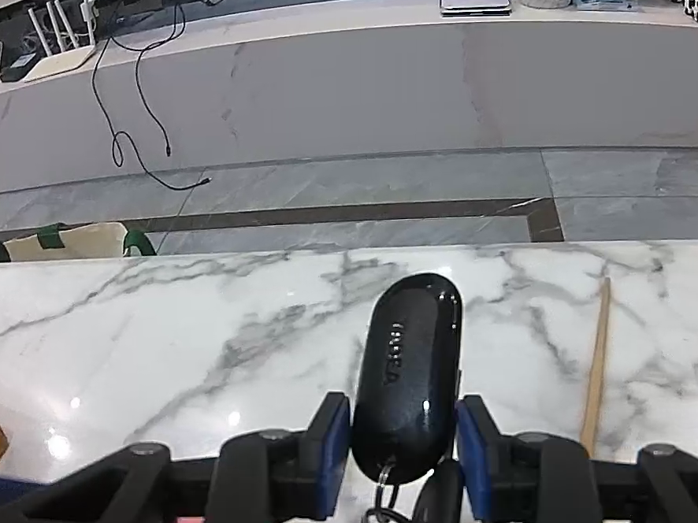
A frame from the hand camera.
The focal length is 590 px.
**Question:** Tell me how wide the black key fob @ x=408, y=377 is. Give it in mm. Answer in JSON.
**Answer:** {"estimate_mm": 24}

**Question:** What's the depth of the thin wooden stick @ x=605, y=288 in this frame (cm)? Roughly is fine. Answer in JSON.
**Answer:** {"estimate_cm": 36}

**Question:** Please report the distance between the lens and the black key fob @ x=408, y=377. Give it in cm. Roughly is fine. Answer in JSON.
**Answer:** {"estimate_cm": 14}

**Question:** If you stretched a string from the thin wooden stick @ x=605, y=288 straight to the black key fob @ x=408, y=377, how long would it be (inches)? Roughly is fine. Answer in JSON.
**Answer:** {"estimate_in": 10}

